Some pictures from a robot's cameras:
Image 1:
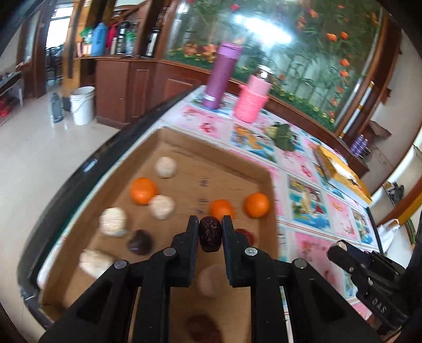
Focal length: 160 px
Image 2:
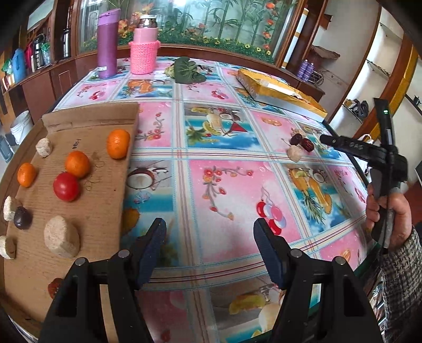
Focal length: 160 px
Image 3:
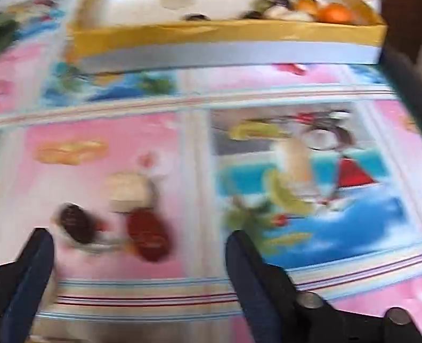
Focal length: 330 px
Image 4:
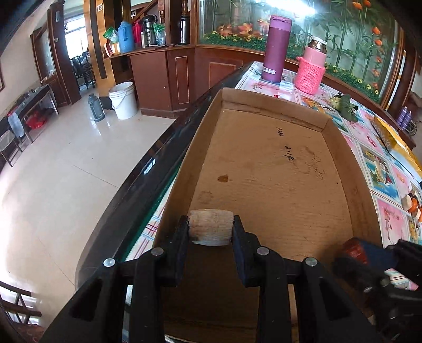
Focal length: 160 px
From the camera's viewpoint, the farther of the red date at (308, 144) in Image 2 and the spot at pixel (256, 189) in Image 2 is the red date at (308, 144) in Image 2.
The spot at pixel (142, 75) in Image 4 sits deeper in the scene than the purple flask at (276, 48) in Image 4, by 892 millimetres.
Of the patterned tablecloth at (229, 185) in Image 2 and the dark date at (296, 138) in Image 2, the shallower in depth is the patterned tablecloth.
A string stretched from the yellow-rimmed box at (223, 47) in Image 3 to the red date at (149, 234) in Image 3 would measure 168 millimetres.
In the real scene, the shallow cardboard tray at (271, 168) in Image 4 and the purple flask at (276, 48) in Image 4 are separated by 386 millimetres, point to point.
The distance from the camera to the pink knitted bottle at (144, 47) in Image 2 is 299 millimetres.
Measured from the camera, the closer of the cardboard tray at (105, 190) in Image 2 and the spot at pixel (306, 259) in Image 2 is the spot at pixel (306, 259) in Image 2.
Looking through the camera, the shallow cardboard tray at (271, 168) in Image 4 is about 177 millimetres away.
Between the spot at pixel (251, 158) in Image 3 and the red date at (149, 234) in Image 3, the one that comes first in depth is the red date at (149, 234) in Image 3.
